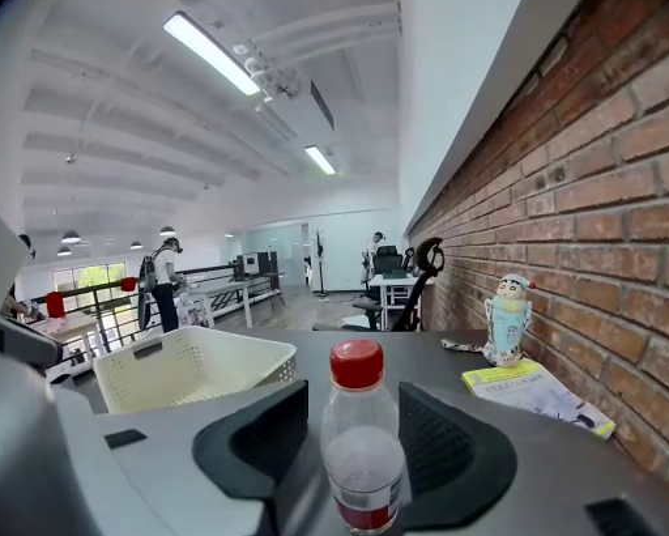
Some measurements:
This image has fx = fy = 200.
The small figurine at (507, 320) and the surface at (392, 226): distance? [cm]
469.4 centimetres.
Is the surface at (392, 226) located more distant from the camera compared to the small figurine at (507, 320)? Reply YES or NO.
YES.
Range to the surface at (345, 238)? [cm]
513.5 centimetres.
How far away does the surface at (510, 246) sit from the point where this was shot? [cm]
48.5 centimetres.
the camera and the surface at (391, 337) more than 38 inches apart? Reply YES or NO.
NO.
